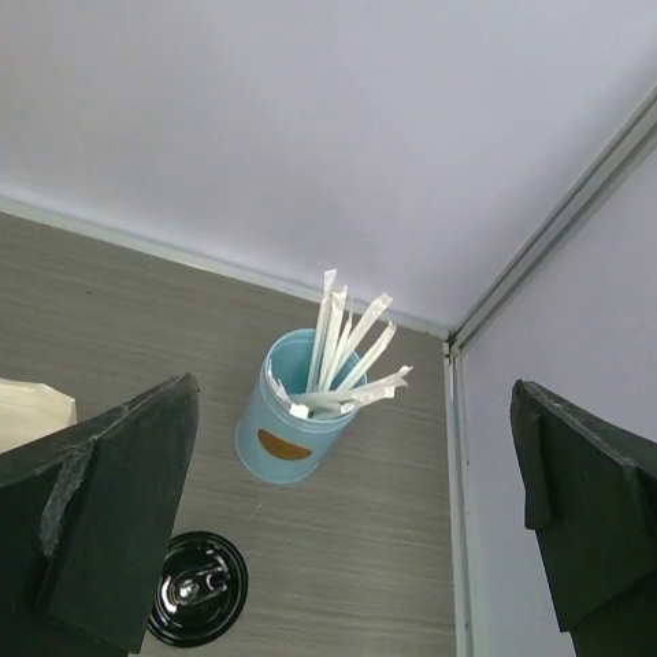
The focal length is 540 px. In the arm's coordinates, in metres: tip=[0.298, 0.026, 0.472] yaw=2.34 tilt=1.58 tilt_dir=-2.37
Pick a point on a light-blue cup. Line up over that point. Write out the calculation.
Light-blue cup: at (282, 448)
Spot straight below the gripper: (196, 642)
Offset right in the picture ≈ 0.048 m
Offset up in the picture ≈ 0.172 m
Picture right, in the arm's axes = (cos(yaw), sin(yaw)) = (cos(2.34), sin(2.34)) = (-0.696, 0.718)
Picture up, in the arm's axes = (-sin(yaw), cos(yaw)) = (-0.718, -0.696)
Move = offset right × picture right + offset up × picture up = 0.048 × (-0.696, 0.718) + 0.172 × (-0.718, -0.696) = (-0.157, -0.085) m
Goal = tip + move = (0.298, 0.026) + (-0.157, -0.085) = (0.141, -0.059) m
Distance to move = √((-0.157)² + (-0.085)²) = 0.179 m
Lined up before the move (within 0.02 m)? 0.179 ≥ 0.02, so no
